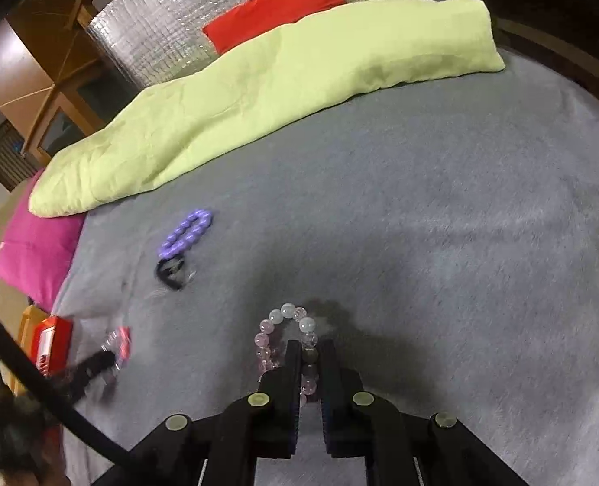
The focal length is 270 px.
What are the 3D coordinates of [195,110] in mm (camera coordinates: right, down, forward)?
(-135, -179, 302)

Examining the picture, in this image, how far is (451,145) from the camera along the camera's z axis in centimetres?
16.9

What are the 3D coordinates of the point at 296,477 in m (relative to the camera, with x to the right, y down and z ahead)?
(-0.002, 0.106, 0.086)

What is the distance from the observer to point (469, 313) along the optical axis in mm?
103

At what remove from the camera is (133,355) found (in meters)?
0.182

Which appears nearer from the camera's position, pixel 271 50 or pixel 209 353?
pixel 209 353

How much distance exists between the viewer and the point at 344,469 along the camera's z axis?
0.082 metres

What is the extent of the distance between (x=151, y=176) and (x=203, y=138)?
0.107 m

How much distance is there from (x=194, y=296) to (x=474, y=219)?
19.4 cm

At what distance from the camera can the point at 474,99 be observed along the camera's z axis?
19.6 cm

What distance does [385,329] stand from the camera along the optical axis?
0.380ft

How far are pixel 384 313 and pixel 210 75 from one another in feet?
1.211

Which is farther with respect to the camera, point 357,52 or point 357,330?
point 357,52

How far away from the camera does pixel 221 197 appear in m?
0.249

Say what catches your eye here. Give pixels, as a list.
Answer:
- pale pink bead bracelet (287,341)

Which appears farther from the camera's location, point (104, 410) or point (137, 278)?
point (137, 278)

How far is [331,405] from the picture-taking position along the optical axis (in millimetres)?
69

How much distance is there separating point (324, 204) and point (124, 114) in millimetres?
641
